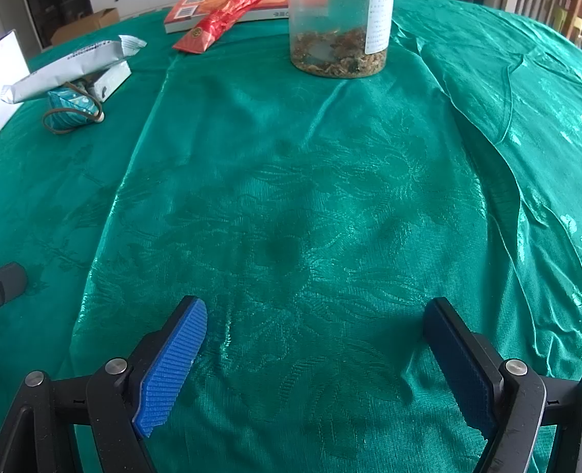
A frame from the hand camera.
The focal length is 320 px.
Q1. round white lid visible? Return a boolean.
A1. false

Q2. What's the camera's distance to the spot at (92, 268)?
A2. around 137 millimetres

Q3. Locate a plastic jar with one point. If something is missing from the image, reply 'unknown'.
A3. (340, 5)

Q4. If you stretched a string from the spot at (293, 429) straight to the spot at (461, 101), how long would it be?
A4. around 230 millimetres

